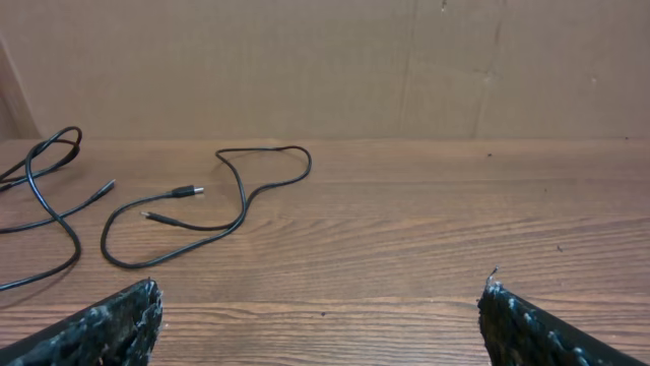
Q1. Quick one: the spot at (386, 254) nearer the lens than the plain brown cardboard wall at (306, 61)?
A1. yes

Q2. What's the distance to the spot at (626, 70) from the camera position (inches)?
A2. approx. 22.8 in

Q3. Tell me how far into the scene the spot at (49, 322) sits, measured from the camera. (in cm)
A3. approx. 27.5 cm

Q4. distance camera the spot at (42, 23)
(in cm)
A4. approx. 51.6 cm

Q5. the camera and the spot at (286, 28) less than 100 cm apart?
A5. yes

